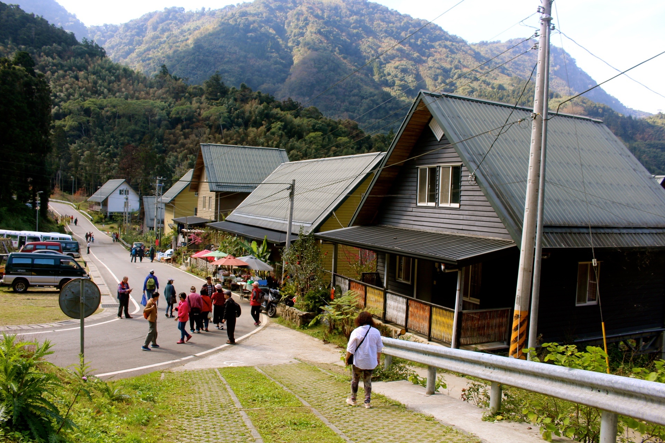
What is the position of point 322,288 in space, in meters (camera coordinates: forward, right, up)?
(19.52, -0.40, -2.67)

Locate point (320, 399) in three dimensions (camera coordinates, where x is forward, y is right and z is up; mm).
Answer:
(7680, -194, -2808)

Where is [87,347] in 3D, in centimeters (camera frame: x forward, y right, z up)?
(1379, -694, -357)

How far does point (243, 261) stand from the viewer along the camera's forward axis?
23016 millimetres

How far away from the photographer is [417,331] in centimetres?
1388

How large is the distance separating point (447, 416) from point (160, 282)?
1000 inches

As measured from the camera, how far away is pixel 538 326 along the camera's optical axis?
44.1 ft

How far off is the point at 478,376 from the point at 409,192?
456 inches

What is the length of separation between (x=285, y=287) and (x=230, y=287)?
13.7 ft

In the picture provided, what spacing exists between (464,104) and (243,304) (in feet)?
45.3

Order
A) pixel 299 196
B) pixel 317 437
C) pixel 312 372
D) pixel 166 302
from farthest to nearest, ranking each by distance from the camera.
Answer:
pixel 299 196, pixel 166 302, pixel 312 372, pixel 317 437

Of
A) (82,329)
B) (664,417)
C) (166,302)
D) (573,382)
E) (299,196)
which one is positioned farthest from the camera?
(299,196)

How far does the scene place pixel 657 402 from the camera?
13.1 ft

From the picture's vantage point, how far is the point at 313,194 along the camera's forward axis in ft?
92.2

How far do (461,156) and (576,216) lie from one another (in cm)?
357

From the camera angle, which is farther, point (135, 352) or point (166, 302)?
point (166, 302)

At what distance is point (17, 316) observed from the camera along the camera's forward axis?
54.3 ft

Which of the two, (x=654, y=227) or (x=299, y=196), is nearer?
(x=654, y=227)

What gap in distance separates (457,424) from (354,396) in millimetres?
1697

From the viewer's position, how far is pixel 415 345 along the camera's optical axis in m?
7.41

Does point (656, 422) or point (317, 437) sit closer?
point (656, 422)

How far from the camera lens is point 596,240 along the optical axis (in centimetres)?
1326

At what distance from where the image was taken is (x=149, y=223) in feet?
235
